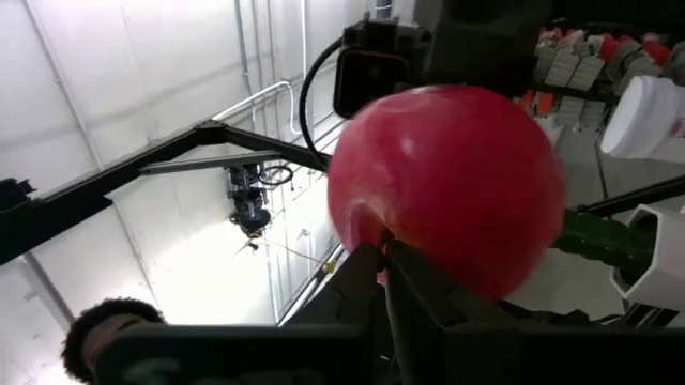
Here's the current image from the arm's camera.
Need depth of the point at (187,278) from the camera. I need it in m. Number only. 2.902
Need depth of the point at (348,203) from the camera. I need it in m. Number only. 0.118
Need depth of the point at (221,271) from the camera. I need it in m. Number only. 3.212
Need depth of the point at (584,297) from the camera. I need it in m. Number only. 3.100
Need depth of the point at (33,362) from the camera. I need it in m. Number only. 1.975
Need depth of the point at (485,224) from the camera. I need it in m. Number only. 0.105
